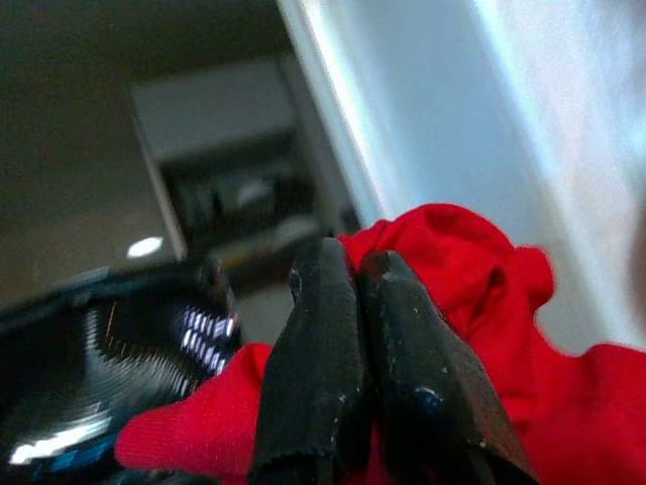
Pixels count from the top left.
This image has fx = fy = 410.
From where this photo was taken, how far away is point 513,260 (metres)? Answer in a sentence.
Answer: From the lens, point 513,260 is about 0.107 metres away.
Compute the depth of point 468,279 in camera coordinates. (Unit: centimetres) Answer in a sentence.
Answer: The range from the camera to point 468,279 is 10.2 centimetres.
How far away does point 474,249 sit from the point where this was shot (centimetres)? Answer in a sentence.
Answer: The range from the camera to point 474,249 is 10.9 centimetres.
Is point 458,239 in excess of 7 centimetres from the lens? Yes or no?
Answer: yes
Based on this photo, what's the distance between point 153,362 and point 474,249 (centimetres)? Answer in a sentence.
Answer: Measured point to point, point 153,362 and point 474,249 are 72.9 centimetres apart.
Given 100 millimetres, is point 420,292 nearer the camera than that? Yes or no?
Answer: yes
